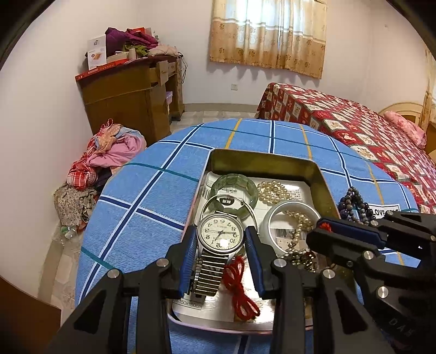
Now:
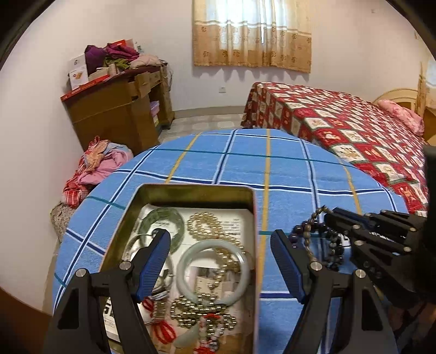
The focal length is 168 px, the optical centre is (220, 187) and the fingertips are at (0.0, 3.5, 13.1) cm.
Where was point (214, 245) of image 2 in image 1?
[291, 206]
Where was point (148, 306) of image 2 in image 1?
[235, 269]
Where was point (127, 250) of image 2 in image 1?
[202, 212]
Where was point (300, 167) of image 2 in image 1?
[333, 156]
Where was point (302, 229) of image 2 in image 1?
[345, 202]
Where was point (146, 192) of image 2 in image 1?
[215, 157]
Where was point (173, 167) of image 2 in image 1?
[226, 143]
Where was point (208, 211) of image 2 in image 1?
[274, 181]
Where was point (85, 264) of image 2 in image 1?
[136, 233]
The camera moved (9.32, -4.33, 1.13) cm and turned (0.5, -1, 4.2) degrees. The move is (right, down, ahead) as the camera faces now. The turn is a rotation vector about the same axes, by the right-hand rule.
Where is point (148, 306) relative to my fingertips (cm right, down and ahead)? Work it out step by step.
Match in image 1: (235, 269)
Lens distortion: too large to triangulate
Depth ≈ 12.1 cm
Right of the camera ≈ -6.9 cm
Down from the camera ≈ 11.4 cm
Offset = (right, down, depth) − fingertips = (-6.9, 11.4, 12.1) − (0.0, 3.5, 13.1) = (-6.9, 7.9, -1.0) cm
Would the fingertips close on that exact spot? no
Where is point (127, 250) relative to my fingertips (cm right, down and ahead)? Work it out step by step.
Match in image 1: (202, 212)
Lens distortion: too large to triangulate
Depth ≈ 16.9 cm
Right of the camera ≈ -11.0 cm
Down from the camera ≈ 7.4 cm
Offset = (right, down, depth) − fingertips = (-11.0, 7.4, 16.9) − (0.0, 3.5, 13.1) = (-11.0, 3.9, 3.8) cm
Would the fingertips close on that exact spot? no
